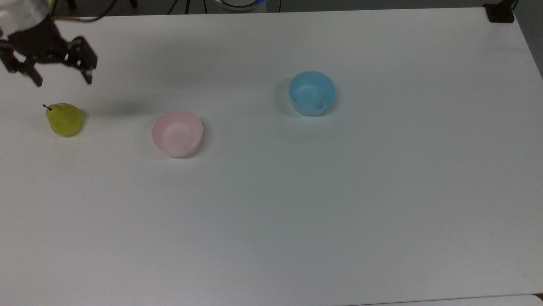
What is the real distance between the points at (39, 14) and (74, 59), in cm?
11.8
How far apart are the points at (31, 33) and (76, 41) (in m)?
0.075
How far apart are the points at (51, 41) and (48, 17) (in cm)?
3.7
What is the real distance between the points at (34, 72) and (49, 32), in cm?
13.5
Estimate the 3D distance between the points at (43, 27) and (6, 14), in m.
0.061
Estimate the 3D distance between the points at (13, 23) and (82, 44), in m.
0.116
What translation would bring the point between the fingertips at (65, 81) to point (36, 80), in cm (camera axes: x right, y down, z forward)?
-4.0, 0.3, -2.4
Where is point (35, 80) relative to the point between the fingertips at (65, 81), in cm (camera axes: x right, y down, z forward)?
-4.1, 0.4, -2.5
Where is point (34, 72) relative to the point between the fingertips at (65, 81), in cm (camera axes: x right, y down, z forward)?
-4.1, -1.0, -2.9
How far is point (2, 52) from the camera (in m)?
0.632
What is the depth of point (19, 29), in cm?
57.2
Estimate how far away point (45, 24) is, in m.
0.587
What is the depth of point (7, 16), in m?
0.529
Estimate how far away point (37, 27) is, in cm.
57.7
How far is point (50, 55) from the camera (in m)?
0.638
